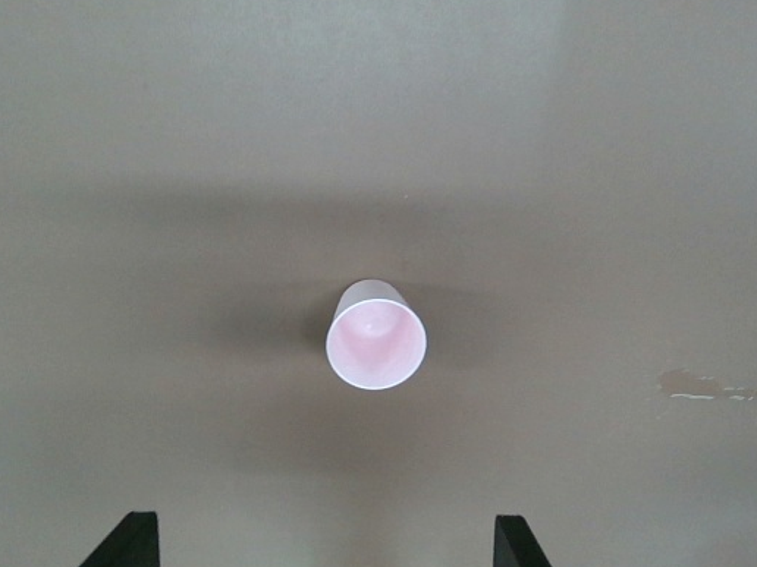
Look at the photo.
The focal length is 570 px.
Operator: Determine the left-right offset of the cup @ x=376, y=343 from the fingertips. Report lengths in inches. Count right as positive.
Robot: 0.8
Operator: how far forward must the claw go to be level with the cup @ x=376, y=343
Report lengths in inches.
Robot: 13.3
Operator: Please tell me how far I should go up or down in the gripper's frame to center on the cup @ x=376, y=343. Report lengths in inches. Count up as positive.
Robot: 0.2
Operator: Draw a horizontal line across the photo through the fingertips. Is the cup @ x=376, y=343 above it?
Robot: yes
